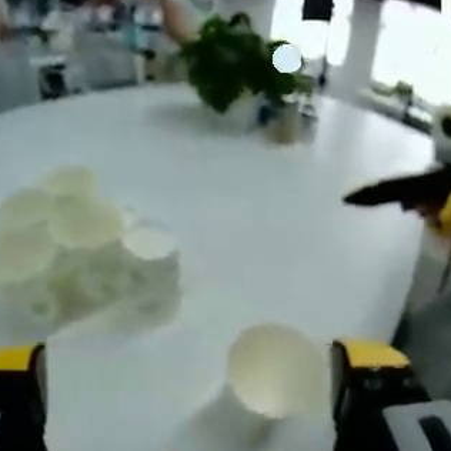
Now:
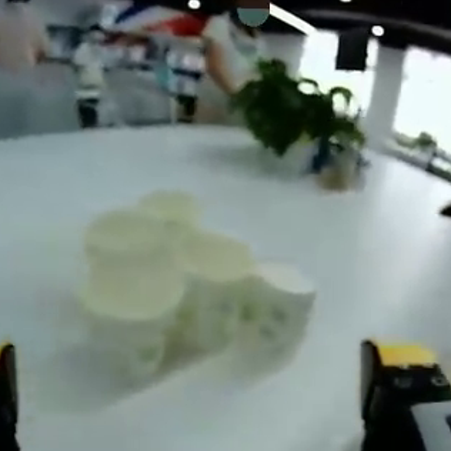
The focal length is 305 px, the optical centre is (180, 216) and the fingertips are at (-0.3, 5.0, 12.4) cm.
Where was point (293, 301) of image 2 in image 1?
[150, 266]
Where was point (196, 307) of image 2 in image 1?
[72, 270]
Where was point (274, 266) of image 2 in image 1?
[143, 233]
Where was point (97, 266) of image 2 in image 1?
out of view
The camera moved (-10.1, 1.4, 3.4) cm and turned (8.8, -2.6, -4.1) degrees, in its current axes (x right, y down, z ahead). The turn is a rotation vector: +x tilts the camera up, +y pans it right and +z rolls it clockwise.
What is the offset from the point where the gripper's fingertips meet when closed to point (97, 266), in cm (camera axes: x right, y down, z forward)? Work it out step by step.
Match in image 1: out of view, so can't triangulate
Depth ≈ 21.9 cm
Right of the camera ≈ -6.1 cm
Down from the camera ≈ 3.7 cm
From the fingertips = (right, down, depth) - fingertips = (-6.1, 3.7, 21.9) - (-0.3, 5.0, 12.4) = (-5.8, -1.3, 9.5) cm
If I closed now, would that point be between the fingertips? no
